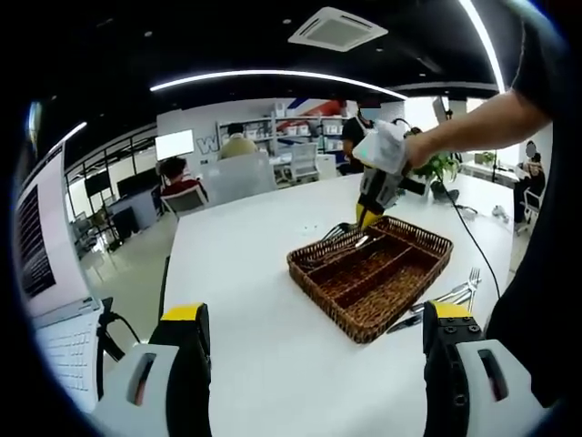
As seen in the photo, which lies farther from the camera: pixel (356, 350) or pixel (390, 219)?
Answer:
Pixel (390, 219).
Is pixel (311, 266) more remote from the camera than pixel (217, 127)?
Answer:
No.
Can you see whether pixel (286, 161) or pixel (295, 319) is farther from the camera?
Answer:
Pixel (286, 161).
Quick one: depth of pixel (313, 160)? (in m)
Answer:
Roughly 2.971 meters.
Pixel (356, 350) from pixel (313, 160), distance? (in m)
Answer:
Roughly 2.988 meters.
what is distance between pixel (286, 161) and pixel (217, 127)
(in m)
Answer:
Roughly 2.914 meters.
